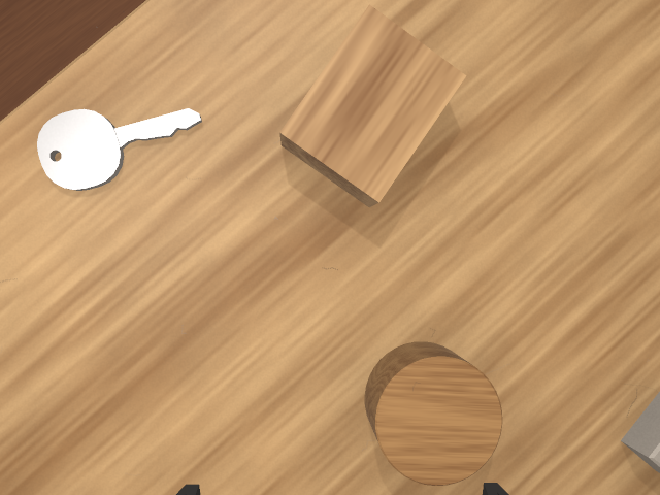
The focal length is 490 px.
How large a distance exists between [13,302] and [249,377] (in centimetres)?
8.8

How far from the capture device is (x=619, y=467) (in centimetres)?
19.1

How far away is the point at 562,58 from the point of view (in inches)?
7.42

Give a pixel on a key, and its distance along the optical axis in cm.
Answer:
[98, 144], 17.3 cm

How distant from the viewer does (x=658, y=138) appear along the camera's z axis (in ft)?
0.63

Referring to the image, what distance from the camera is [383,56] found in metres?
0.16

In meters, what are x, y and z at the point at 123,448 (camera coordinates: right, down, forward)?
(-0.075, 0.073, 0.177)

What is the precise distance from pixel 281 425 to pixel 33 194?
0.401ft

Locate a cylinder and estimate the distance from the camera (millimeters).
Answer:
(432, 414), 160 millimeters

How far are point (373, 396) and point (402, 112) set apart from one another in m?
0.10

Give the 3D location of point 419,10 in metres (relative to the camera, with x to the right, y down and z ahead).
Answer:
(0.034, -0.089, 0.184)

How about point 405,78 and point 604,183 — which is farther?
point 604,183

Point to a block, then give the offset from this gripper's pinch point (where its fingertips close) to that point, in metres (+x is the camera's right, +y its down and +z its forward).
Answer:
(370, 107), offset (0.010, -0.114, 0.027)

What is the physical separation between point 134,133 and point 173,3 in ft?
0.16

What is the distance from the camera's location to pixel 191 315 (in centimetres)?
17.9

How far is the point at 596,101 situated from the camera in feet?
0.62

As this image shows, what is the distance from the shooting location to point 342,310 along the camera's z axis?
7.20 inches

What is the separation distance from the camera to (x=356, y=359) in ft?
0.60

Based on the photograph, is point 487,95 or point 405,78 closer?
point 405,78
